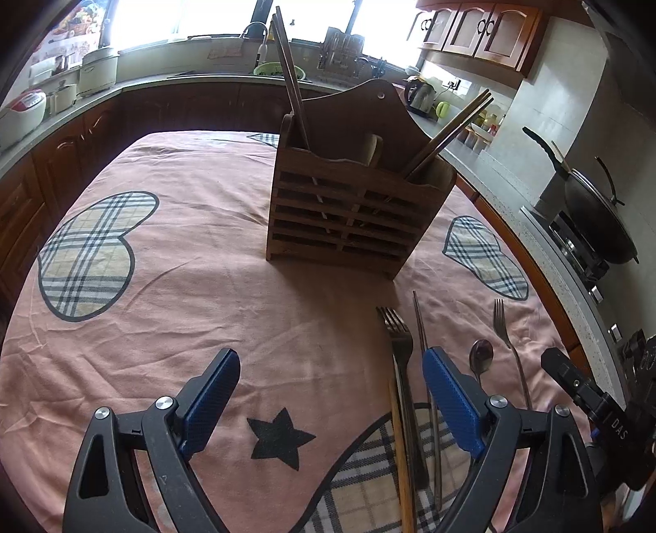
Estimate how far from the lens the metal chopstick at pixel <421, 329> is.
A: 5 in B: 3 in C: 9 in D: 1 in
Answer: C
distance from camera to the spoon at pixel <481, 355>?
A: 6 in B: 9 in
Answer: B
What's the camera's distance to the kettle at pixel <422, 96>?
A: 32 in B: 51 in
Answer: B
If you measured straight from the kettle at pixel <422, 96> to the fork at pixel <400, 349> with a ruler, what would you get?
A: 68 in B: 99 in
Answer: A
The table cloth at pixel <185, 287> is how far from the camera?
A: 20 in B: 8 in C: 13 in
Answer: B
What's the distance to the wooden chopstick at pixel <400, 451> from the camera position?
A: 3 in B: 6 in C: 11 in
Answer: B
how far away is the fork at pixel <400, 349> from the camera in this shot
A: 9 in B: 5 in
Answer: A
